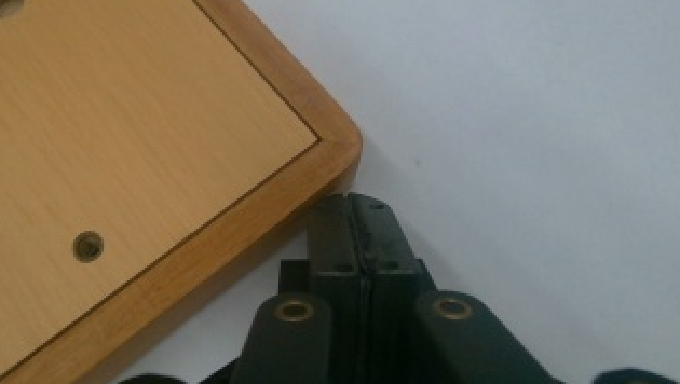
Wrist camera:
Which is closer to where the photo was taken from, pixel 333,266 or pixel 141,201? Tell me briefly.
pixel 333,266

Which one's nearer, pixel 286,216 or pixel 456,272? Tell me briefly.
Pixel 286,216 sits closer.

Does pixel 270,119 fall at a range of less than 2 inches from the camera?
nope

How far off is pixel 55,376 from whoever took this picture? Tell me briefly.
About 3.3 inches.

